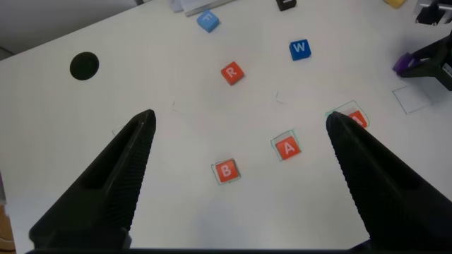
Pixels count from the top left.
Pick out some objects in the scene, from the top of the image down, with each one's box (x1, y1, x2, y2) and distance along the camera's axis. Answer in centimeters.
blue letter block: [197, 10, 220, 32]; 42.2 cm
blue letter block: [290, 40, 311, 61]; 40.1 cm
orange letter block: [221, 61, 244, 85]; 40.0 cm
orange letter block: [348, 111, 368, 128]; 37.6 cm
orange letter block: [275, 136, 301, 160]; 37.3 cm
orange letter block: [214, 159, 240, 184]; 37.2 cm

